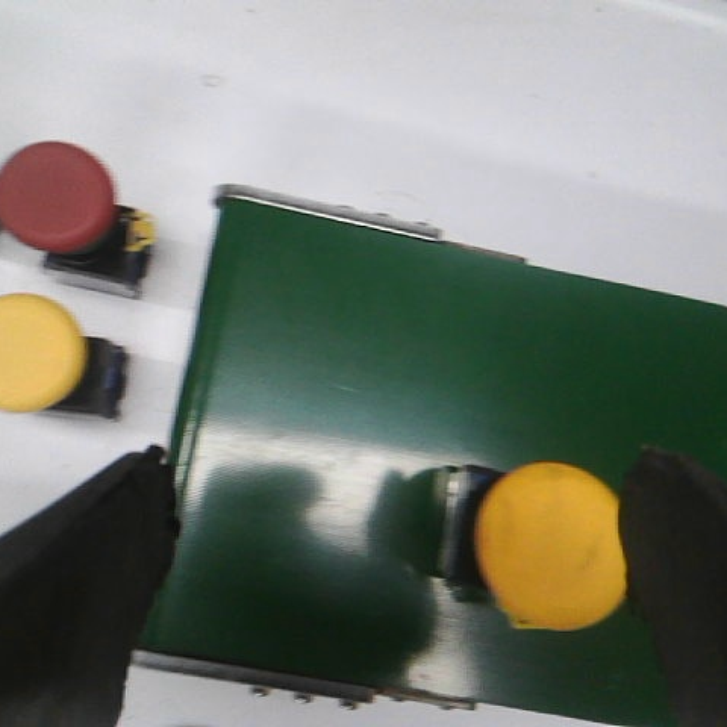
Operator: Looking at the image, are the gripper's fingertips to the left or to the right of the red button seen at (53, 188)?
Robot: right
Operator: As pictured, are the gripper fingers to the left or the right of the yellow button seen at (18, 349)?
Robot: right
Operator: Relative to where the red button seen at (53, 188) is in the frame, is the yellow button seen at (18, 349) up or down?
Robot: down
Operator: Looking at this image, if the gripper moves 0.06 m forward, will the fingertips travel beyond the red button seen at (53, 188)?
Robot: no
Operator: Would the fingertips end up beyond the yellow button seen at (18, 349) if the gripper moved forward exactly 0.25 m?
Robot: yes
